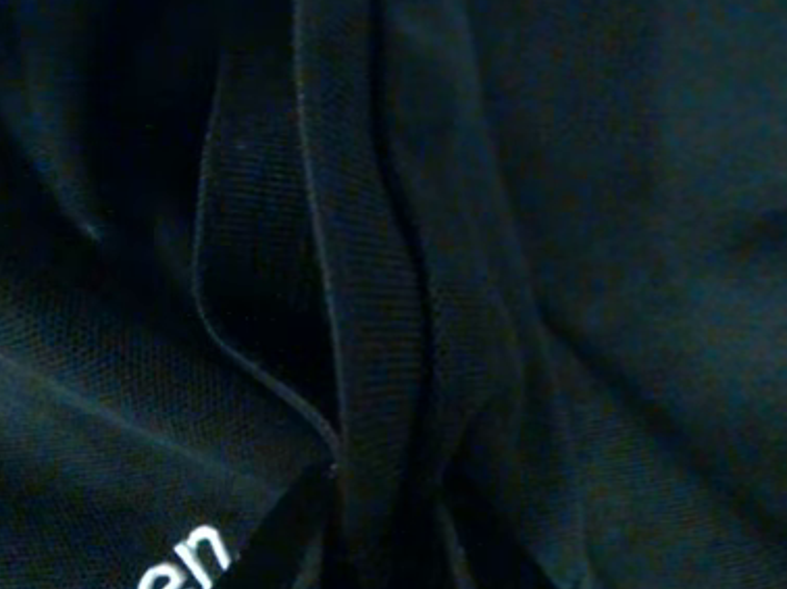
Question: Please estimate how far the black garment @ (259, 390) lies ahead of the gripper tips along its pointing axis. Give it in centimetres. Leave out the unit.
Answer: 2.9

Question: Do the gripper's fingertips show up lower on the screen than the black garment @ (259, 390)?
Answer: yes

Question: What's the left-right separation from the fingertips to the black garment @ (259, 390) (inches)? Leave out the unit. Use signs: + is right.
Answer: -0.9

